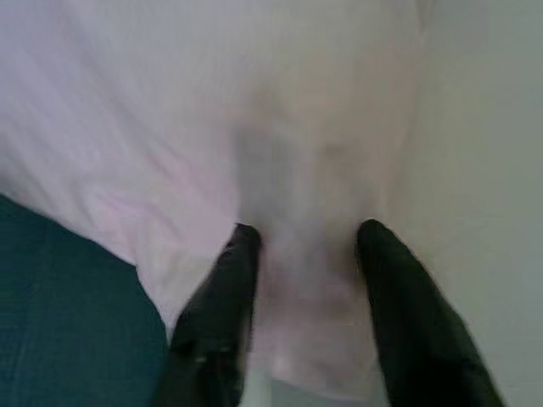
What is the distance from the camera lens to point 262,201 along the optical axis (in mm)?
99

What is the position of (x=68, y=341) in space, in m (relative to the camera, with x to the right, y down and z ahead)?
(-0.149, 0.099, 0.247)

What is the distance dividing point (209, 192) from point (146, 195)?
3.1 cm

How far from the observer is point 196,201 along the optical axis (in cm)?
11.3

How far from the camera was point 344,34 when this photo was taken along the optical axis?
0.086 meters

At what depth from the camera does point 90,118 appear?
11.8 cm

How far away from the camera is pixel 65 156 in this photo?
13.8 cm

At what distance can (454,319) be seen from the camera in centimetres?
6.7

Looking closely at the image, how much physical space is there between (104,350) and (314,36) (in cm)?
27.2

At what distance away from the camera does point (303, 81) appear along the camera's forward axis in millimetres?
85

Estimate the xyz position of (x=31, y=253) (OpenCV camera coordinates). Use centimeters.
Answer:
(-17.7, 3.6, 24.9)

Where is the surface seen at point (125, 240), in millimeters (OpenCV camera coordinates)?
(-64, 15, 146)

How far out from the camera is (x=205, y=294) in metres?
0.071

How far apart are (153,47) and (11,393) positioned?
243 millimetres

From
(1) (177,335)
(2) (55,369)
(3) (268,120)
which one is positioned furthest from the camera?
(2) (55,369)

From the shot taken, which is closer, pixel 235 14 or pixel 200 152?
pixel 235 14

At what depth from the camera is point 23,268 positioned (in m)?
0.243

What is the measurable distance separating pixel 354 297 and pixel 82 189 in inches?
4.60

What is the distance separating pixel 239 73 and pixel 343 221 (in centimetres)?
4.7

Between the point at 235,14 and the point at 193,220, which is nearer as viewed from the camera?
the point at 235,14

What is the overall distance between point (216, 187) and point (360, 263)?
47 mm

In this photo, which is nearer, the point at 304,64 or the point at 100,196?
the point at 304,64

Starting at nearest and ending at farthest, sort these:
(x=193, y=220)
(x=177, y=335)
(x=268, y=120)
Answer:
(x=177, y=335) → (x=268, y=120) → (x=193, y=220)
